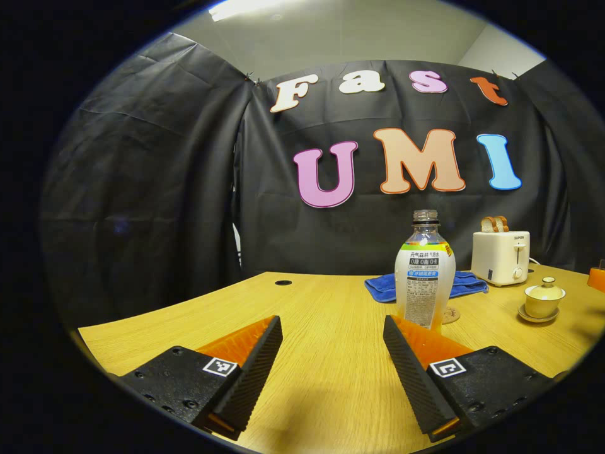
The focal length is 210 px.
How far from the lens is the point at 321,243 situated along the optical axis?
797 mm

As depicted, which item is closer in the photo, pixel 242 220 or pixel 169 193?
pixel 169 193

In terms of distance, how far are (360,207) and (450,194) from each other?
14.25 inches

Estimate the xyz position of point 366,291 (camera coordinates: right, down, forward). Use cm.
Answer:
(16.6, 19.7, 49.3)

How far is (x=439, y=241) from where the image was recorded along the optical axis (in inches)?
5.92

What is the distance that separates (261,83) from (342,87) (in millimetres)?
509

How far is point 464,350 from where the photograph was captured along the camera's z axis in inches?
2.40

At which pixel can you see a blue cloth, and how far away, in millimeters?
[382,285], 464 millimeters

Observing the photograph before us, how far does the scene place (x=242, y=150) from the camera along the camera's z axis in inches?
32.13

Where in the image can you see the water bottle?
(425, 277)

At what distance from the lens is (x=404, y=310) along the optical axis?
16.3cm

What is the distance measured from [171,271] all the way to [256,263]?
357 millimetres

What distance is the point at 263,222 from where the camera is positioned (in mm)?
816

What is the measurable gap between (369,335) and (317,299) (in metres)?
0.204

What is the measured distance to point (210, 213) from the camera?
2.405 feet

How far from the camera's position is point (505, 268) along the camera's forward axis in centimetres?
29.7

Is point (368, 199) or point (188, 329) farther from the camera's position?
point (368, 199)

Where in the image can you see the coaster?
(451,314)

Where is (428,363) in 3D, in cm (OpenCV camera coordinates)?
(5.8, 7.7, 6.3)

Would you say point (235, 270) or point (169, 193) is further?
point (235, 270)
